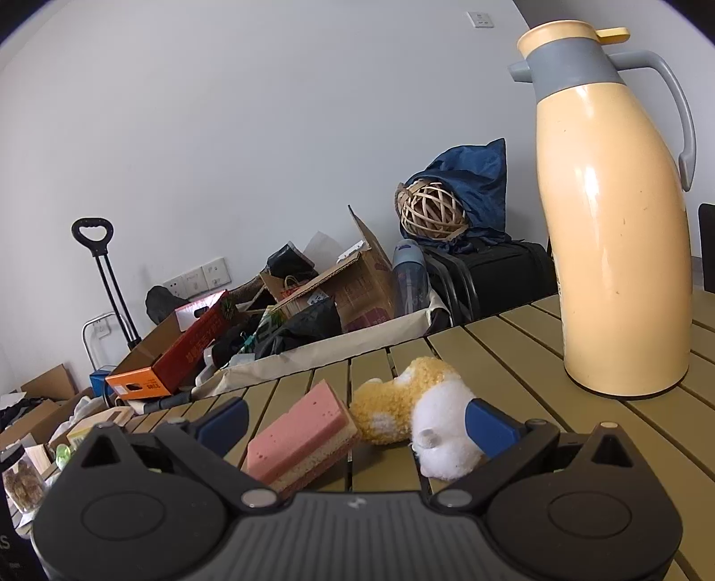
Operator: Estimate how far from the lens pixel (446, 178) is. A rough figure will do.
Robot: 81 cm.
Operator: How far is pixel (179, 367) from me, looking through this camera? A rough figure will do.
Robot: 62 cm.
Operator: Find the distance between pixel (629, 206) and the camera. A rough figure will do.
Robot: 16 cm.
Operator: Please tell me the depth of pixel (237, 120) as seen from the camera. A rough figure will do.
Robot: 90 cm.
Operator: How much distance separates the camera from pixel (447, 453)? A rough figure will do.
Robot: 20 cm.
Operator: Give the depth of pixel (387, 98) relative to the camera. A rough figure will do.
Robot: 90 cm.
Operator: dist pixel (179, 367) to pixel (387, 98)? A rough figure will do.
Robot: 99 cm.
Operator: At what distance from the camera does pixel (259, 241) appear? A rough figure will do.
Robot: 102 cm.
